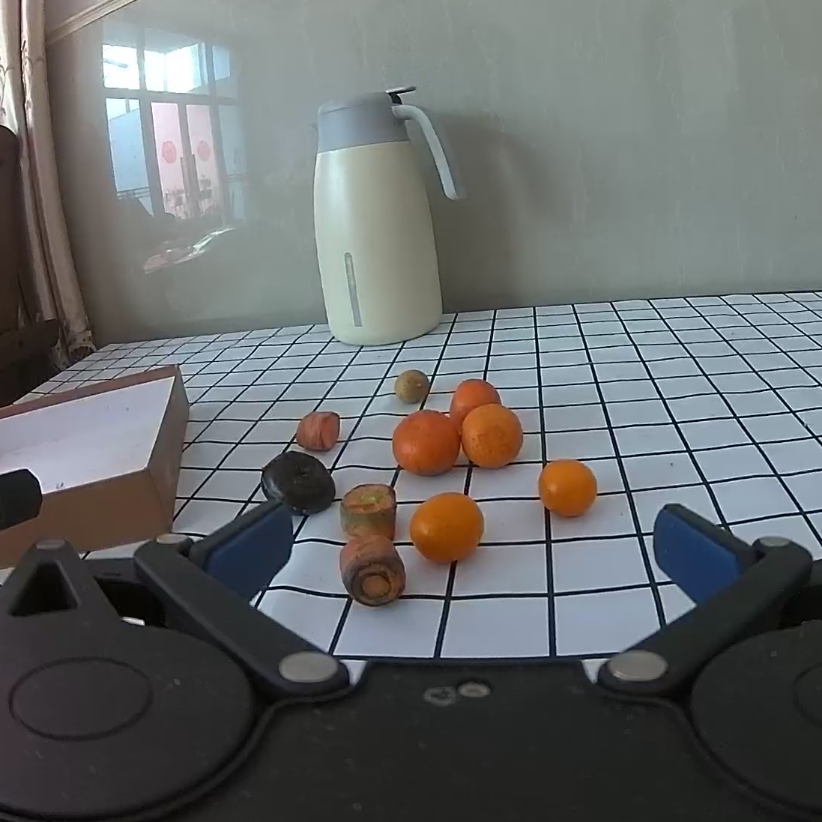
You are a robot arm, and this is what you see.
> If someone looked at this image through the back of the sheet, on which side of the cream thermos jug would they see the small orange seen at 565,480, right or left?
left
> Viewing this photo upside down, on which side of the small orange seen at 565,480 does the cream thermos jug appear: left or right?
right
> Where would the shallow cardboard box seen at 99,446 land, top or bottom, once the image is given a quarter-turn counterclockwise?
bottom
